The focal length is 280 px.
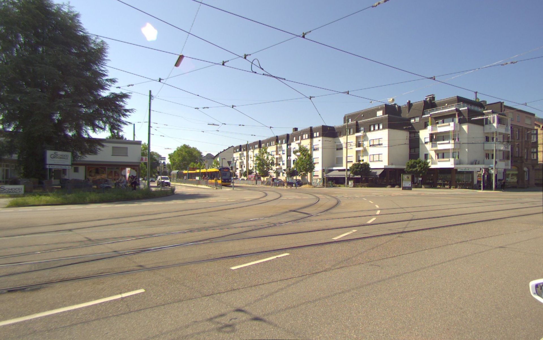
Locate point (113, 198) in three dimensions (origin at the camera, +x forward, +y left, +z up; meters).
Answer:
(20.28, 11.68, -1.84)

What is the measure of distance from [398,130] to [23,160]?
53.5m

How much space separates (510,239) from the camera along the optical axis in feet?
22.4

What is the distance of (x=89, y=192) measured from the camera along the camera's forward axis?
2005 cm

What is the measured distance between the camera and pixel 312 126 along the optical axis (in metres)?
62.7

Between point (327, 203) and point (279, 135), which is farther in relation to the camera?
point (279, 135)

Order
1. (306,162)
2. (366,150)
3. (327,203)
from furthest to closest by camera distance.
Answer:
(366,150)
(306,162)
(327,203)

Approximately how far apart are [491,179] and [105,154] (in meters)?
58.9

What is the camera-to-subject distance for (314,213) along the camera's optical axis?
11.9m

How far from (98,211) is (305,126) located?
55.2 metres

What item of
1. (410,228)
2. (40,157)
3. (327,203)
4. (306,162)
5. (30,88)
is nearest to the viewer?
(410,228)

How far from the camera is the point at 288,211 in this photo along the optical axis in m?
12.5

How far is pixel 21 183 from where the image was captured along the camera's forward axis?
1977 cm

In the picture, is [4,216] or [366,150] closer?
[4,216]

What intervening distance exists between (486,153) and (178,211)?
179 ft

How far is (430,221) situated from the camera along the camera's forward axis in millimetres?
9957

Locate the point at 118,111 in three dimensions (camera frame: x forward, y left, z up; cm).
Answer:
(3057, 1698, 635)

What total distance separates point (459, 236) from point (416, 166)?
41.7 metres

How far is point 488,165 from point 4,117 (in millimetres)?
60424

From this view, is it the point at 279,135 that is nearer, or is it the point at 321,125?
the point at 321,125

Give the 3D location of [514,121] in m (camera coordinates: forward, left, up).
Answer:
(53.45, -46.16, 9.25)

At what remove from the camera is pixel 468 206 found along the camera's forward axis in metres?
15.1

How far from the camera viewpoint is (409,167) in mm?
45763
